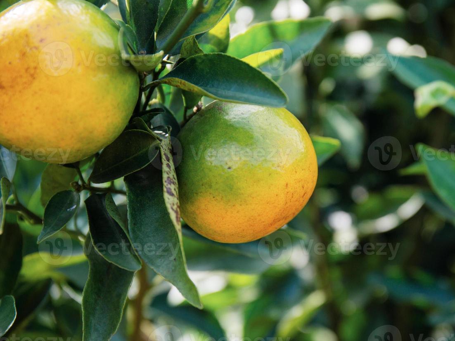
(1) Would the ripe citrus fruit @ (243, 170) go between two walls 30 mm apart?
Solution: No.
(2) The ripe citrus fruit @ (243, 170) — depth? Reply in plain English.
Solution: It's roughly 383 mm from the lens.
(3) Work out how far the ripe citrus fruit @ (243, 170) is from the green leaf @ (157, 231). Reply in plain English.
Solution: They're about 49 mm apart.
